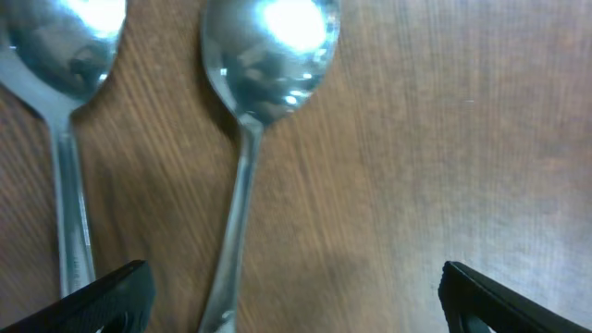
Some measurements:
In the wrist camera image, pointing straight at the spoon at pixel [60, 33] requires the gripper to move up.
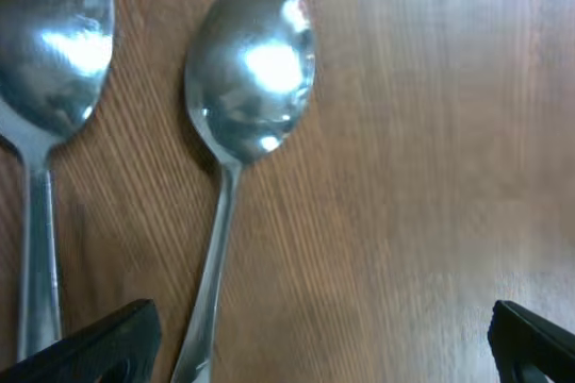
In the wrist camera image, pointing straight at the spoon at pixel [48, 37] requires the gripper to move up.
